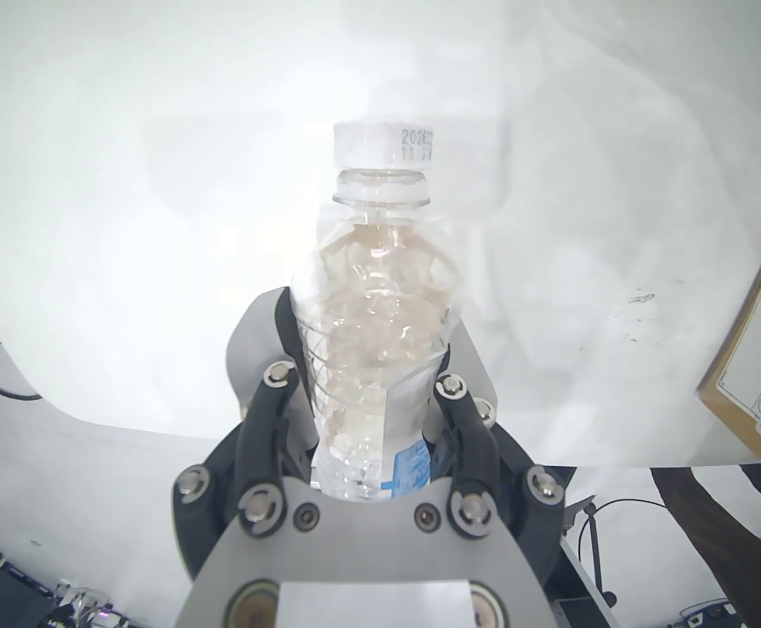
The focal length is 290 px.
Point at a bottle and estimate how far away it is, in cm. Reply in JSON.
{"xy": [373, 297], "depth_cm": 8.9}
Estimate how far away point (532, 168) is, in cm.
12.2
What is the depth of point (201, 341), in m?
0.186
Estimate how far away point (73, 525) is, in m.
1.371
